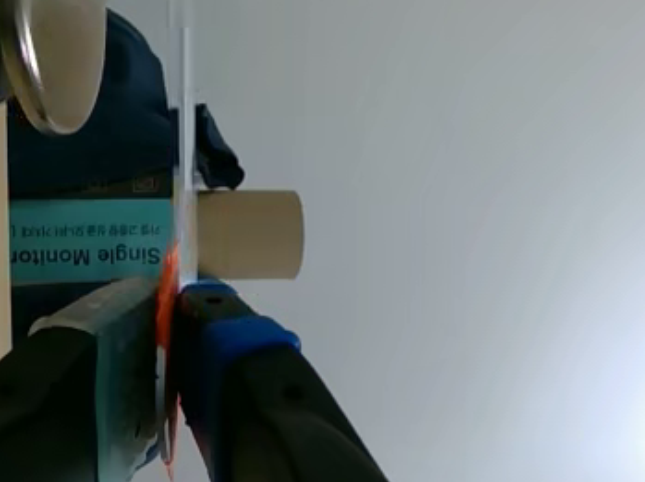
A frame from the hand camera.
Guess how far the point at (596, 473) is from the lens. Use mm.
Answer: 1720 mm.
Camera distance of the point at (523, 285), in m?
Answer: It's 1.305 m away.
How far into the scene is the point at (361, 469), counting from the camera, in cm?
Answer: Approximately 7.4 cm.
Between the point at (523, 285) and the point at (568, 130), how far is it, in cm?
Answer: ~31.5 cm
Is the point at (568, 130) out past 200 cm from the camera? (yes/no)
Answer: no
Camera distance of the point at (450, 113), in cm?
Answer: The point at (450, 113) sits about 107.3 cm away.
